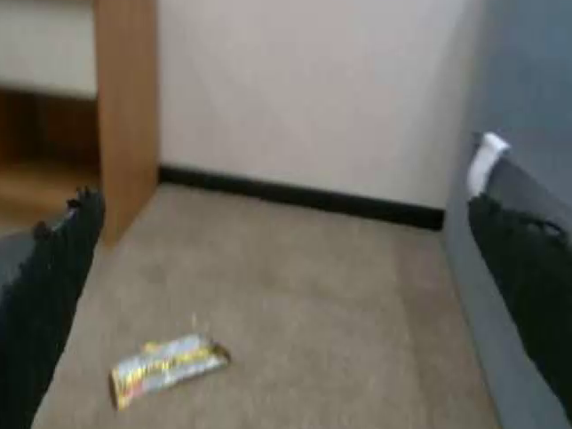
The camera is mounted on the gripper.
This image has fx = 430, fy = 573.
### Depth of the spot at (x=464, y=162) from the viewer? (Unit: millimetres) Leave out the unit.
1057

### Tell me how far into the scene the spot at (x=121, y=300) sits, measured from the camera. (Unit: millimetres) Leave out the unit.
855

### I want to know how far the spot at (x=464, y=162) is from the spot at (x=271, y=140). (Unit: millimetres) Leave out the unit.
494

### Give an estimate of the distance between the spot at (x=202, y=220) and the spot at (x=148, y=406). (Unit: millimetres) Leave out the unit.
516

